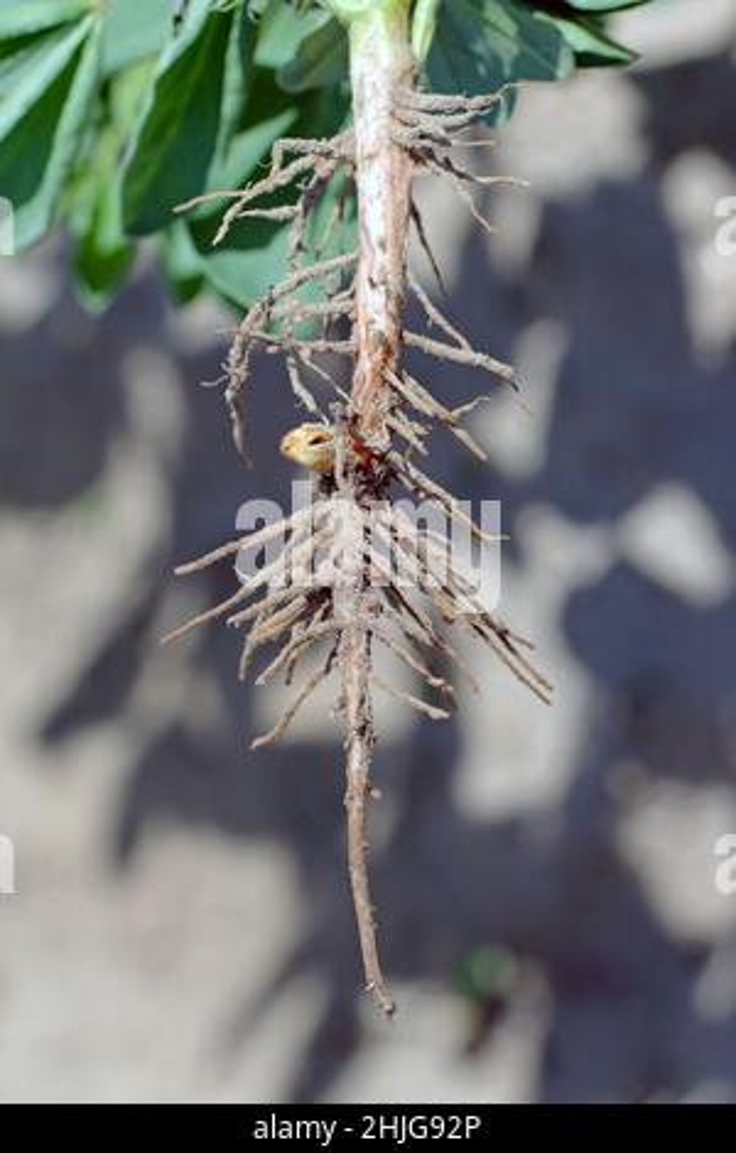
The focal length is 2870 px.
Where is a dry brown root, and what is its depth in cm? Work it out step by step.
Location: (374, 447)
Edge pixels: (366, 79), (381, 1007)
Size in the image = sqrt((381 - 366)**2 + (1007 - 79)**2) = 928 px
Physical size ~ 13.5 cm
Distance from the camera = focal length * physical size / size in the image = 2870 * 13.5 / 928 = 41.8 cm
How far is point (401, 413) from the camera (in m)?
0.419
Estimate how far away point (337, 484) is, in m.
0.412
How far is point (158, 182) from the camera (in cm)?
45.8
